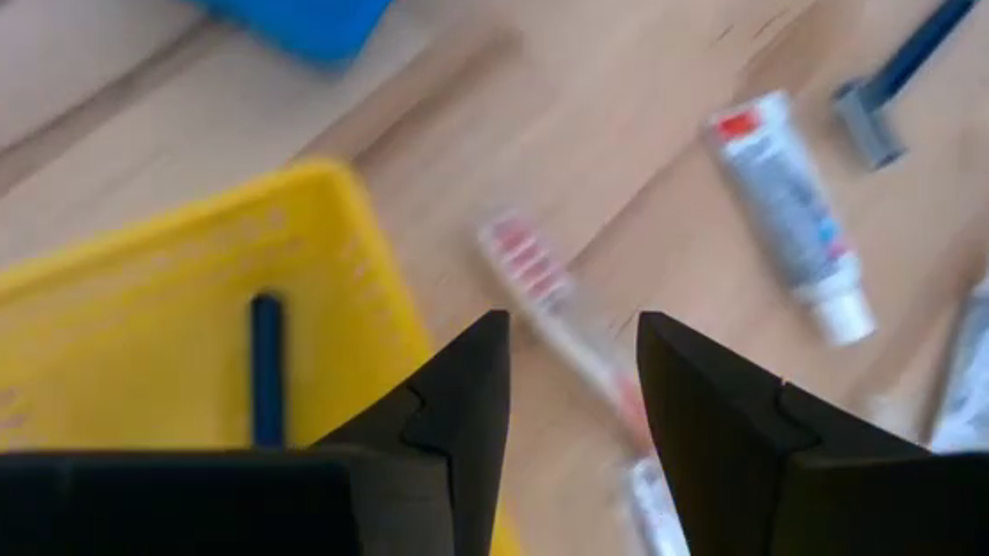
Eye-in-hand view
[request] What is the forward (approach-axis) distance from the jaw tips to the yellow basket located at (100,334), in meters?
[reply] Approximately 0.045 meters.
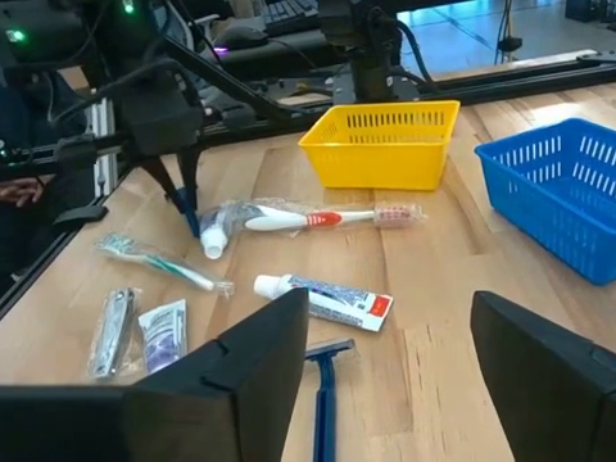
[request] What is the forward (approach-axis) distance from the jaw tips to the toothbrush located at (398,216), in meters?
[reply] Approximately 0.258 meters.
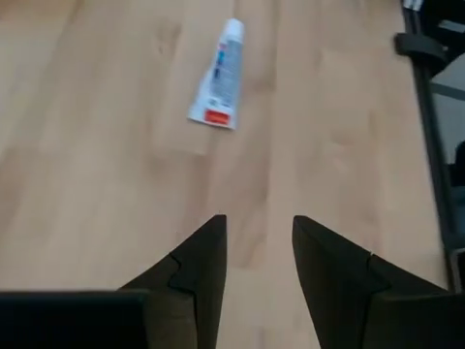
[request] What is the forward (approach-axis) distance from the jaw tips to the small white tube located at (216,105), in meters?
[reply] Approximately 0.161 meters.
